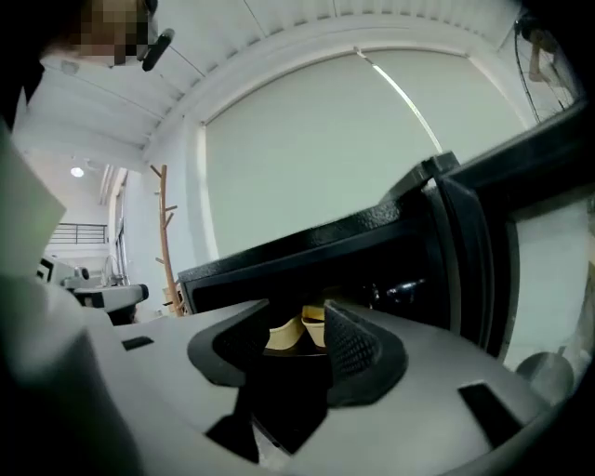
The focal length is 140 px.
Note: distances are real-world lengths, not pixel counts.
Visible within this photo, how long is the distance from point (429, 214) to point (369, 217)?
0.179ft

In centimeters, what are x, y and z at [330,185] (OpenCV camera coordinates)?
(18.2, -28.3, 77.8)

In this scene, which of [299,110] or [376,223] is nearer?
[376,223]

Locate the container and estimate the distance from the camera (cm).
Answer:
(284, 335), 20.2 cm

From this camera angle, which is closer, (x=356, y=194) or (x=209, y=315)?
(x=209, y=315)

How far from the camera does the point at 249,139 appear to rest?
0.928 m

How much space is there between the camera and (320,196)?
0.795m

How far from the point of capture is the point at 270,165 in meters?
0.879

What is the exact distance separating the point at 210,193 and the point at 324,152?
938mm

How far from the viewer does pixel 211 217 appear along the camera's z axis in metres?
1.023

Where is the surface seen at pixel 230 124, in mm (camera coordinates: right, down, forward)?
(-615, -987, 993)

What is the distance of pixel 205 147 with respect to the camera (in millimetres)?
1079

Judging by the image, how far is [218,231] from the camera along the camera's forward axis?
1.004m

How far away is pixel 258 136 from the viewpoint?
90.5 centimetres

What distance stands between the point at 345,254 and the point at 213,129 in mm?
1648

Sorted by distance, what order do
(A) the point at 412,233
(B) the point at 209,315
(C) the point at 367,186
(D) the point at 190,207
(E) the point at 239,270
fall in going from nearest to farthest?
(B) the point at 209,315, (A) the point at 412,233, (E) the point at 239,270, (C) the point at 367,186, (D) the point at 190,207

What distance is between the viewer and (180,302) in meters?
0.499

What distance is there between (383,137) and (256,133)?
0.890 meters
